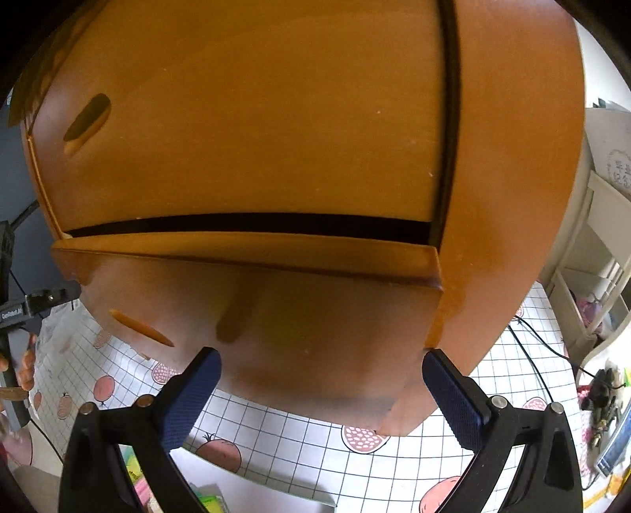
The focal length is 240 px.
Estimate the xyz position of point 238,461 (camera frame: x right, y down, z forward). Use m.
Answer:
(-0.106, 0.243, 0.239)

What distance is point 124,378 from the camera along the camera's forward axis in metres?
0.331

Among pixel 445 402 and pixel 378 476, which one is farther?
pixel 378 476

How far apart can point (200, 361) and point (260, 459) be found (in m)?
0.244

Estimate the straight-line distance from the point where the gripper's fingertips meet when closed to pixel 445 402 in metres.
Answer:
0.072

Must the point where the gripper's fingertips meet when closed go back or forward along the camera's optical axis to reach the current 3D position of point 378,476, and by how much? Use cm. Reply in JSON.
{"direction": "forward", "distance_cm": 8.7}

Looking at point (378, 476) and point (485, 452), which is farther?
point (378, 476)

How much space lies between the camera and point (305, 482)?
0.219m

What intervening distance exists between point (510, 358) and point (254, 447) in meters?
0.424

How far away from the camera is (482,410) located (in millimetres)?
63

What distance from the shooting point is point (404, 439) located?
9.84 inches

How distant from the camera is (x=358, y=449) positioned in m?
0.249

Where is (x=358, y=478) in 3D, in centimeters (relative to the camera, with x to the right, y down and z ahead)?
(5.0, 24.5, 21.8)

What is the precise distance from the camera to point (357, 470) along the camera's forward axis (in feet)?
0.746

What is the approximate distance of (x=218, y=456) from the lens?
243 mm

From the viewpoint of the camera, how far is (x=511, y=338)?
1.086 feet

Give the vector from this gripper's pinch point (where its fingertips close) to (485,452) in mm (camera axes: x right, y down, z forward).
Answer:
(50, 17, -84)

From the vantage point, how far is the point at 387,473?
0.713 feet

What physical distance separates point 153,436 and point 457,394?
0.111 meters

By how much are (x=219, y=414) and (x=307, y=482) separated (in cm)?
16.0

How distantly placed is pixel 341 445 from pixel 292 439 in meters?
0.064

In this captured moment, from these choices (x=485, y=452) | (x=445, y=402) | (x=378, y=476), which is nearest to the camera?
(x=485, y=452)

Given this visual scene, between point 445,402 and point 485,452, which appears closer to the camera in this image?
point 485,452

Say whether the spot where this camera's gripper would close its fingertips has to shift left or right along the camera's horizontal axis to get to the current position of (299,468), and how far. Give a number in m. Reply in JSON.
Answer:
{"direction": "left", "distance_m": 0.025}

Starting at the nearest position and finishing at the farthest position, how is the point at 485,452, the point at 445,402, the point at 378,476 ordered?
1. the point at 485,452
2. the point at 445,402
3. the point at 378,476

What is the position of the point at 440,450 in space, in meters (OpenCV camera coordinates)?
(0.159, 0.226, 0.226)

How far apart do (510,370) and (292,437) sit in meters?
0.357
